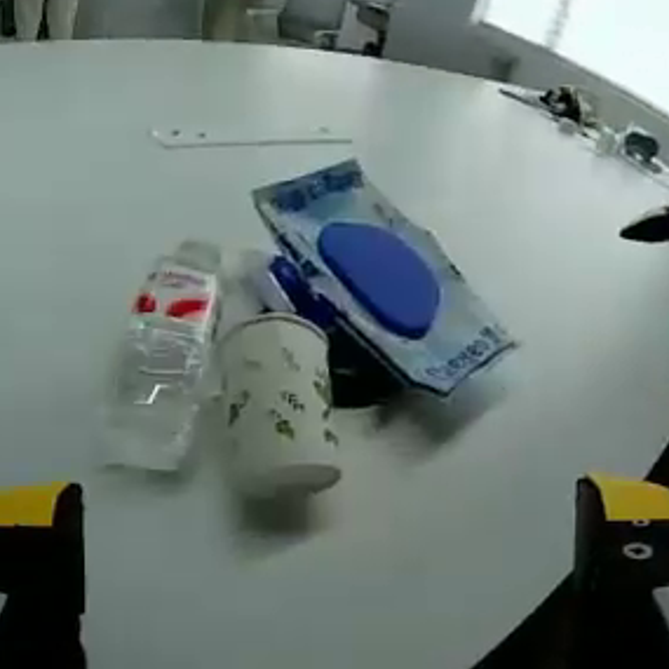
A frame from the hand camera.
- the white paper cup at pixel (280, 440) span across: 5.8 centimetres
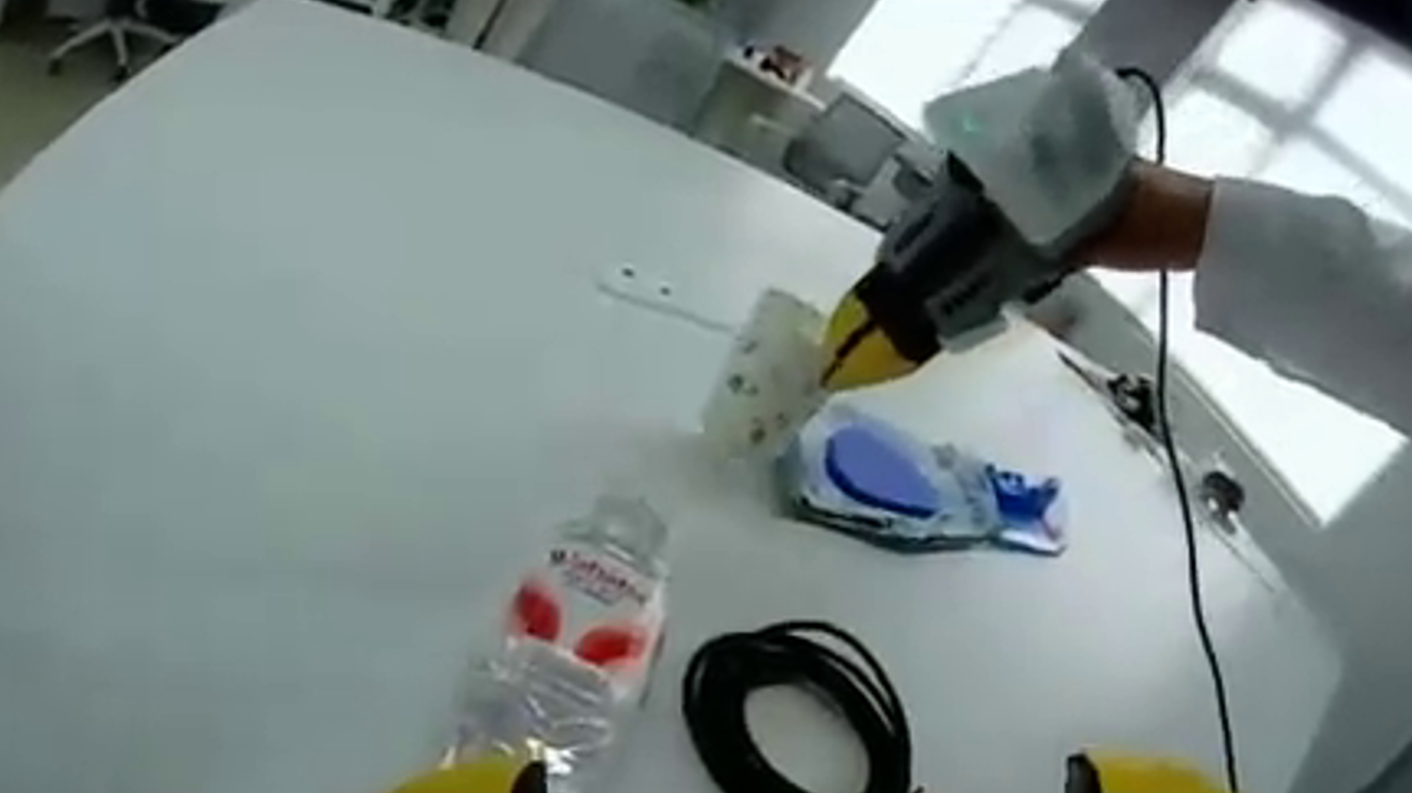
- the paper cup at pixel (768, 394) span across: 5.2 centimetres
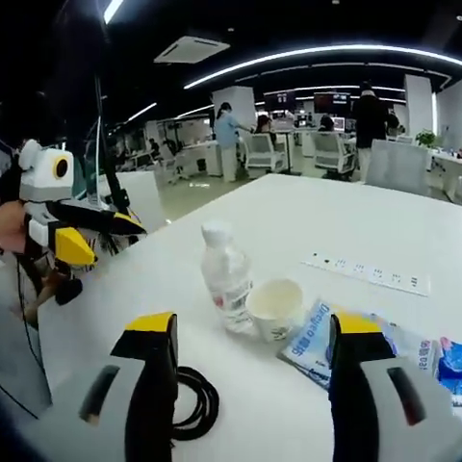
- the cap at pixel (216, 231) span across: 3.1 centimetres
